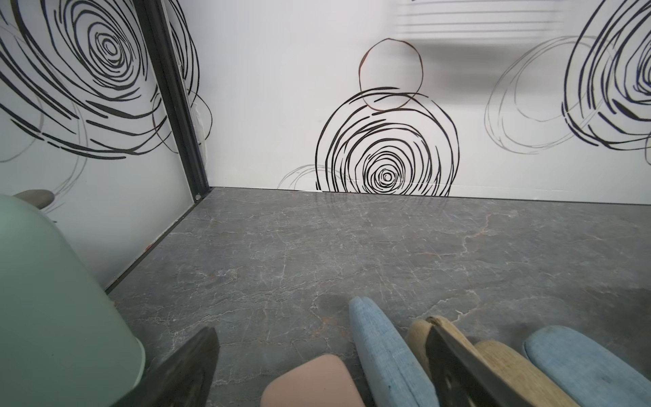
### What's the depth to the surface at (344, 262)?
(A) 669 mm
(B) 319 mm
(B)

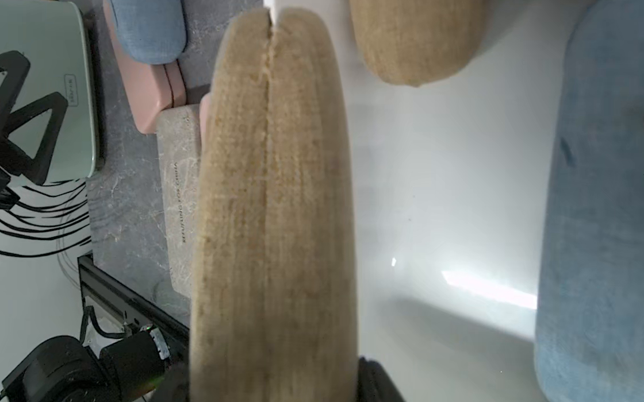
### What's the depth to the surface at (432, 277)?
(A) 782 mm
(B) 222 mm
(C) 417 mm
(B)

